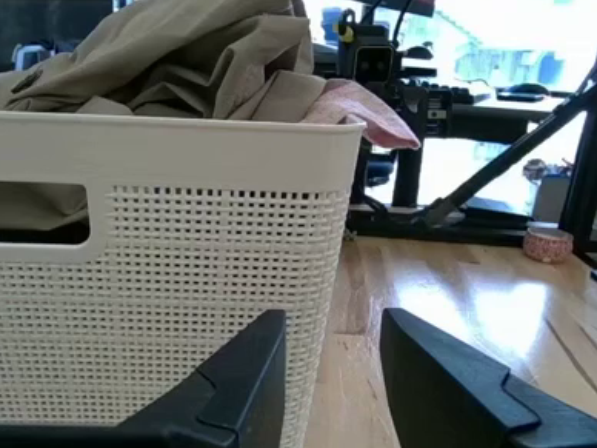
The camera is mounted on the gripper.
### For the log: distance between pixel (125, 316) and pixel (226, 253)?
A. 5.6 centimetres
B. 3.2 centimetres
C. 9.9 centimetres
A. 5.6 centimetres

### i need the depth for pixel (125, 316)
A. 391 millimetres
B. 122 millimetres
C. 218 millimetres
C. 218 millimetres

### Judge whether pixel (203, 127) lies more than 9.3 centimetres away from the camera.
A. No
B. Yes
B. Yes

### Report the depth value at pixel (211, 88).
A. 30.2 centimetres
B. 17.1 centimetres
A. 30.2 centimetres

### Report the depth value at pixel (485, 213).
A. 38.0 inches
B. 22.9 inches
A. 38.0 inches

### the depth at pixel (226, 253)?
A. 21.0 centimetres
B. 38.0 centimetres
A. 21.0 centimetres

